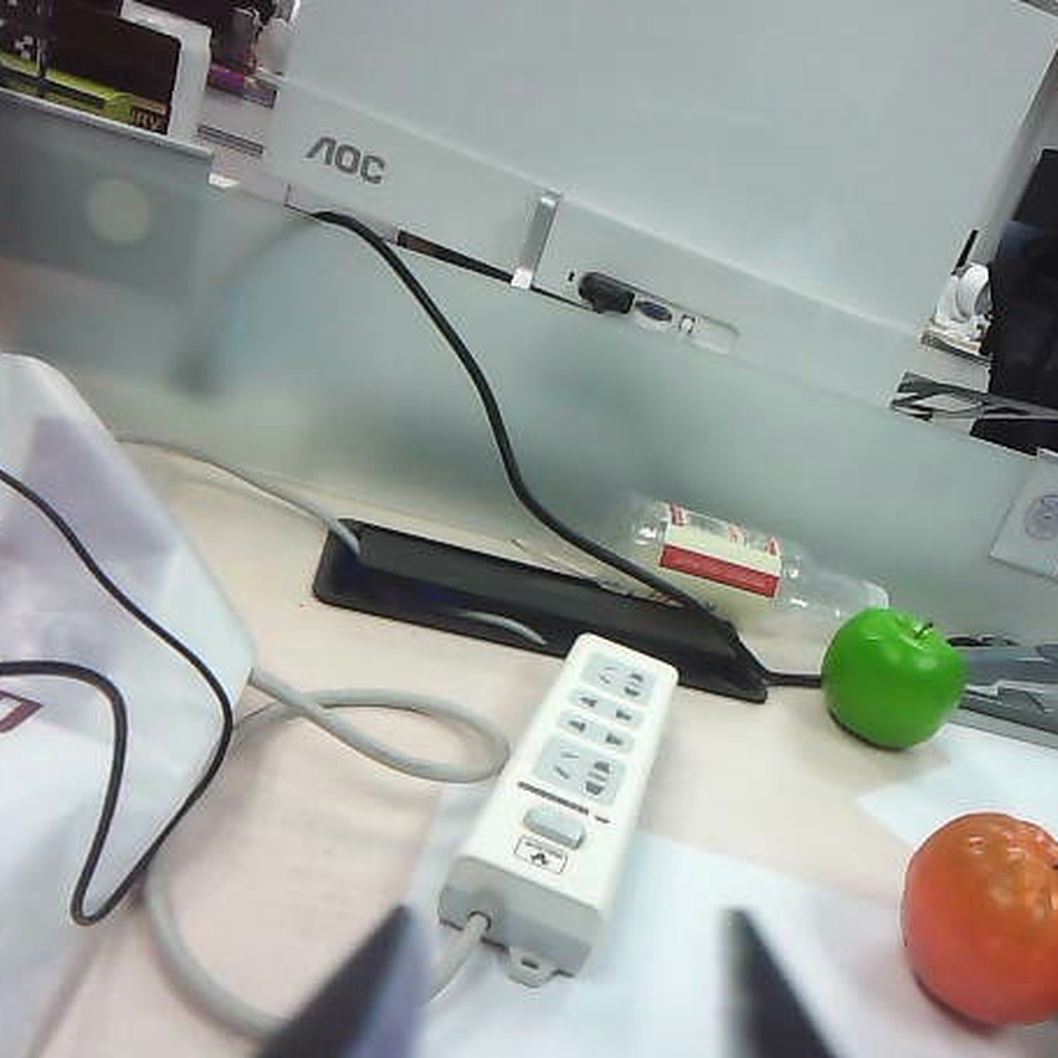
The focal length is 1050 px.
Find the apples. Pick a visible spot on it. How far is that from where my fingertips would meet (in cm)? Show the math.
Where the fingertips would meet: at (570, 925), depth ≈ 9.5 cm
Apples: at (894, 677), depth ≈ 59.3 cm
Forward = object depth - fingertip depth = 59.3 - 9.5 = 49.8 cm
Right of the fingertips ≈ 13.3 cm
Down from the fingertips ≈ 6.1 cm
Distance = √(forward² + right² + down²) = √(49.8² + 13.3² + 6.1²) = 51.9 cm
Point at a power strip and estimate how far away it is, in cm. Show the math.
Location: (561, 801)
Edge pixels: (499, 777), (630, 838)
Span in pixels = √((630 - 499)² + (838 - 777)²) = 145 px
Physical span ≈ 5.5 cm
Distance from the camera = focal length × physical span / span in pixels = 1050 × 5.5 / 145 = 39.8 cm
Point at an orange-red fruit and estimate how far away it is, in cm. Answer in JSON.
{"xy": [998, 919], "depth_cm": 39.6}
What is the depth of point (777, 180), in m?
0.806
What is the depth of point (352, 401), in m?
0.661
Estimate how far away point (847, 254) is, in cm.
82.4
